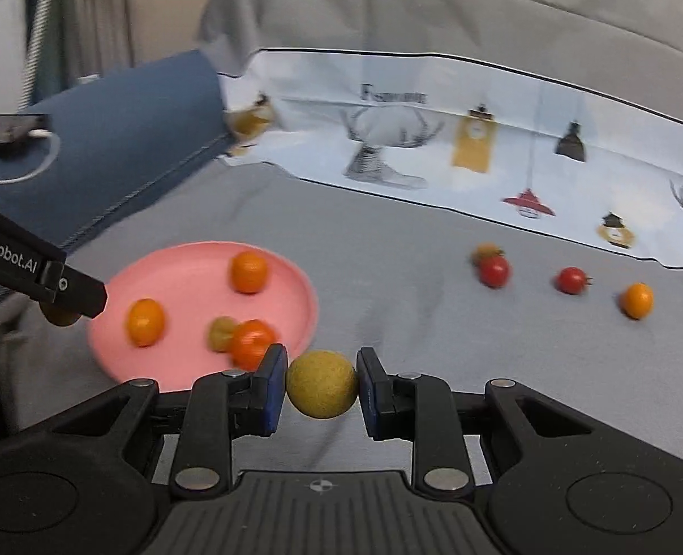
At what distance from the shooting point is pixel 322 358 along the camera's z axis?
0.438 ft

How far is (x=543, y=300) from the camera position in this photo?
40.3 cm

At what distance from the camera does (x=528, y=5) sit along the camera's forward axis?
510 millimetres

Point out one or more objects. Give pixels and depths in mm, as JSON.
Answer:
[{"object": "pink plate", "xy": [180, 365], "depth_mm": 318}, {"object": "small orange fruit", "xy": [637, 300], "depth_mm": 372}, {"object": "yellow round fruit", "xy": [322, 384], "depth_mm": 126}]

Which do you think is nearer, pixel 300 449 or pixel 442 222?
pixel 300 449

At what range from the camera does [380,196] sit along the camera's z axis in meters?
0.564

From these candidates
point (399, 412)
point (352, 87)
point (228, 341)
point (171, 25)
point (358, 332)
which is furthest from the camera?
point (171, 25)

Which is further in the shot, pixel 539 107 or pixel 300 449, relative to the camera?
pixel 539 107

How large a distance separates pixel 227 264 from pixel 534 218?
40.0cm

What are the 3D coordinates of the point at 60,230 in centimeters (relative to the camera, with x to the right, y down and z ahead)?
(-29.5, -4.6, 37.4)

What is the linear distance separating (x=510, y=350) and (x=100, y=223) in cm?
45.5

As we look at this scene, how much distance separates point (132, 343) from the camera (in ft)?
1.067

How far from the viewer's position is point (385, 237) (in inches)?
19.09

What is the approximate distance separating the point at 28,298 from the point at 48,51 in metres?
0.687

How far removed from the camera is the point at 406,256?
459mm

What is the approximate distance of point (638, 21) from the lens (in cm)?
46.6

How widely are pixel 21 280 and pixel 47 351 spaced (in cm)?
27.3

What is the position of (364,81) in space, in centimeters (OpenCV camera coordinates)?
(4.0, -32.4, 64.8)
